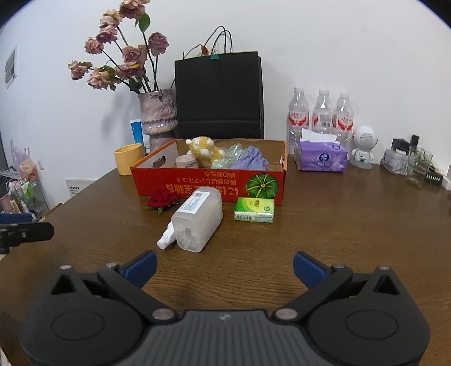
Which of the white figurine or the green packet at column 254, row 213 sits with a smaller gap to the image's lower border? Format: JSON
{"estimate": "the green packet"}

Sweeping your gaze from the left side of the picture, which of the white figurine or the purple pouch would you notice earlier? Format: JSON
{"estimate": "the purple pouch"}

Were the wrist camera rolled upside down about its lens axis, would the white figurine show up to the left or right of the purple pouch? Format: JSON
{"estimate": "left"}

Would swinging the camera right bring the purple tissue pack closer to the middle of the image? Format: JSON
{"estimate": "yes"}

